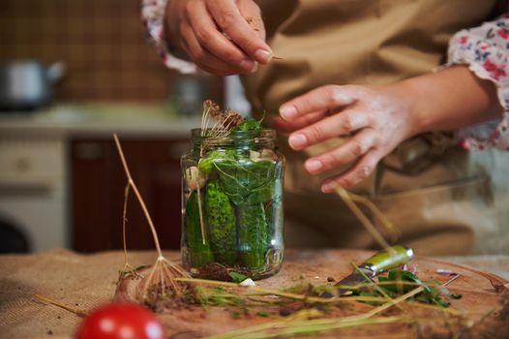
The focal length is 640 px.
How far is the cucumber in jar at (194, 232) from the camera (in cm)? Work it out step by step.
Opposite edges: (189, 197), (202, 266)
Actual size ≈ 9.0 cm
Size in pixels = sqrt((202 - 189)^2 + (266 - 197)^2) = 70 px
Distance from the camera = focal length * actual size / size in pixels = 640 * 9.0 / 70 = 82.3 cm
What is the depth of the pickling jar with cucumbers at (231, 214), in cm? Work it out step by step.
Opposite edges: (235, 131), (235, 278)
Actual size ≈ 18.2 cm
Size in pixels = 278 - 131 = 147 px
Distance from the camera = focal length * actual size / size in pixels = 640 * 18.2 / 147 = 79.2 cm
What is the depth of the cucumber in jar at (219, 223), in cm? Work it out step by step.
Opposite edges: (217, 180), (223, 264)
Actual size ≈ 10.3 cm
Size in pixels = sqrt((223 - 217)^2 + (264 - 180)^2) = 84 px
Distance from the camera = focal length * actual size / size in pixels = 640 * 10.3 / 84 = 78.5 cm
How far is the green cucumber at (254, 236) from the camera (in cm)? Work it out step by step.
Opposite edges: (251, 205), (252, 270)
Actual size ≈ 8.0 cm
Size in pixels = sqrt((252 - 251)^2 + (270 - 205)^2) = 65 px
Distance from the camera = focal length * actual size / size in pixels = 640 * 8.0 / 65 = 78.8 cm
